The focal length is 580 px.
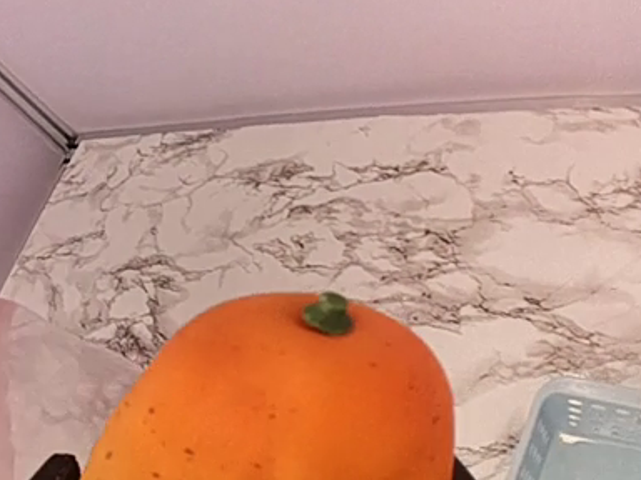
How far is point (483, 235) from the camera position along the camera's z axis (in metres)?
0.47

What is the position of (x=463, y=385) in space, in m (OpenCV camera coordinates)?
(0.109, 0.109, 0.417)

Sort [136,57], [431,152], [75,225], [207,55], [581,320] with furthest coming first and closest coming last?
[75,225], [136,57], [207,55], [431,152], [581,320]

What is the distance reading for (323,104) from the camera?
0.64 metres

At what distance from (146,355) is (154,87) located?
357 mm

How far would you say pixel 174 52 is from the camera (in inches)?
25.04

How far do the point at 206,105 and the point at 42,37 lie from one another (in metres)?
0.24

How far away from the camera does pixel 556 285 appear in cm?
42.5

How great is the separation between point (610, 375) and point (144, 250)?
49.5 centimetres

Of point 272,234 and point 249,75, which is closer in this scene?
point 272,234

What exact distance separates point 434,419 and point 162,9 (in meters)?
0.60

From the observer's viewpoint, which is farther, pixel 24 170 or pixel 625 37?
pixel 24 170

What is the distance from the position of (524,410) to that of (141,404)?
1.244 feet

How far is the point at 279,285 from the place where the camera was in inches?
21.09

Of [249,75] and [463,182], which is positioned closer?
[463,182]

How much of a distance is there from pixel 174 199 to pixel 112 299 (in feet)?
0.45

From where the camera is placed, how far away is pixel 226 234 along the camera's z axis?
59.7 centimetres

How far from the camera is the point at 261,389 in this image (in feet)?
0.21

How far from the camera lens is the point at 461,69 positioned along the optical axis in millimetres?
537

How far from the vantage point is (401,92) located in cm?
59.0

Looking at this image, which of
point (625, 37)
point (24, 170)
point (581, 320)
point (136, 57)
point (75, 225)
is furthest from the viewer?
point (24, 170)

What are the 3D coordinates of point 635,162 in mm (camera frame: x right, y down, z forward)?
(271, -59, 442)

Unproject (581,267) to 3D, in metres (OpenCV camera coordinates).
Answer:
(0.205, 0.024, 0.421)
